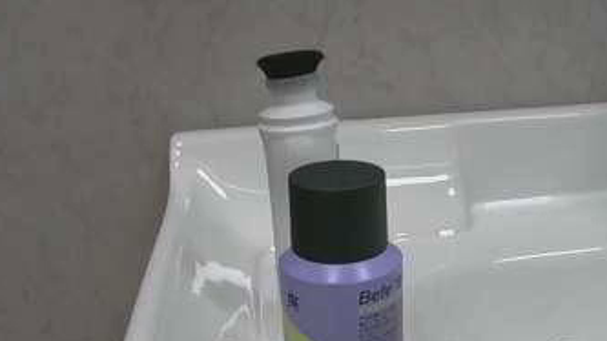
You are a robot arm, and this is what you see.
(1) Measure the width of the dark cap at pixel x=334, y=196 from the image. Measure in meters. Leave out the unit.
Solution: 0.032
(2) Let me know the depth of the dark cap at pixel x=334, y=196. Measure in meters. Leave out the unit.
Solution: 0.236
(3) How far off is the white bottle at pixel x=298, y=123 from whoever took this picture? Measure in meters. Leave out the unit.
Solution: 0.342
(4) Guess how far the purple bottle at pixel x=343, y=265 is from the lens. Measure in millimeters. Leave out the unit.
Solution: 241
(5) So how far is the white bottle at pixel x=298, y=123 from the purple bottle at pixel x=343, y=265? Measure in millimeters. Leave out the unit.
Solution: 119
